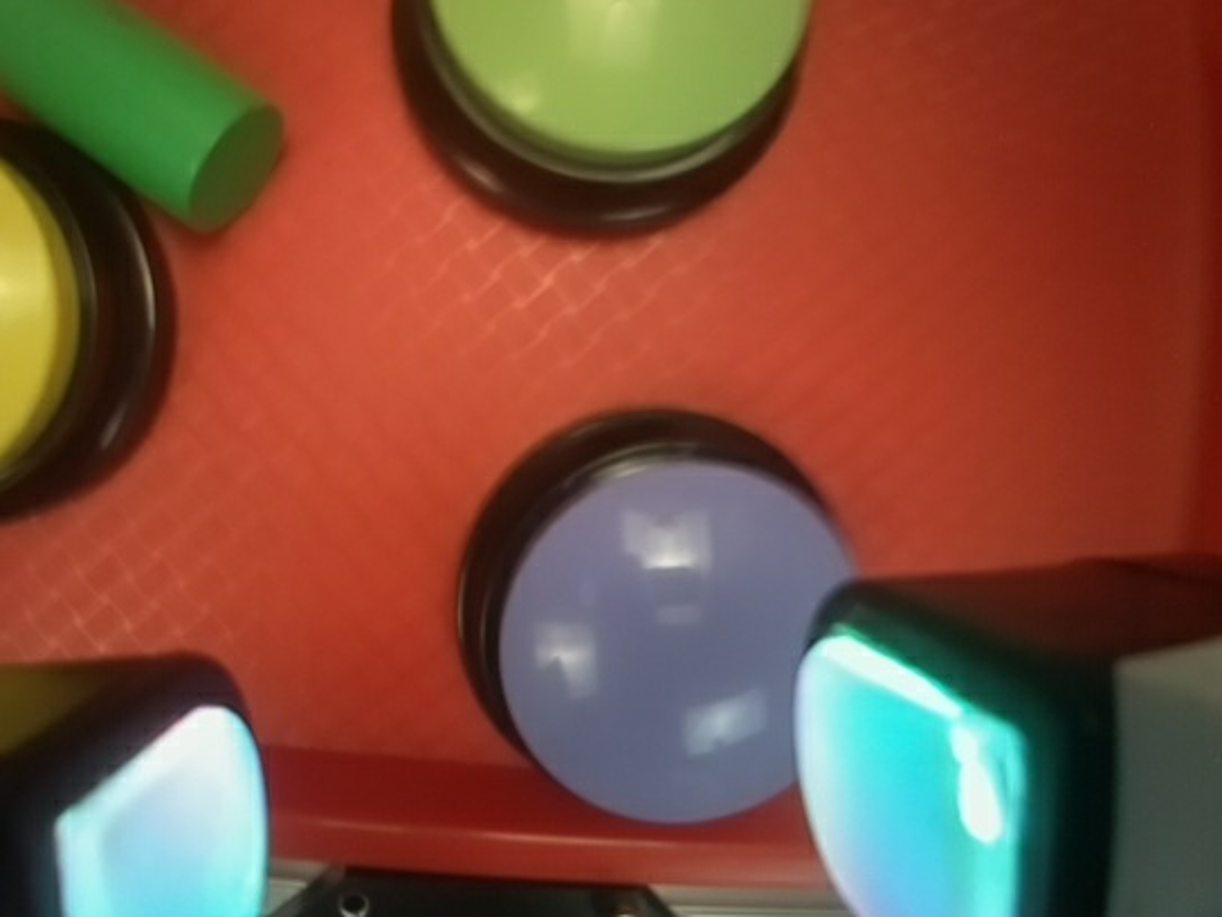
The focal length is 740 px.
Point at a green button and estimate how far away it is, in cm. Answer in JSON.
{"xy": [616, 19], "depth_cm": 12.9}
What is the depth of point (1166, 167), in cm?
17.8
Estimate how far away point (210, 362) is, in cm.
16.0
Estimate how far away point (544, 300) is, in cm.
16.6
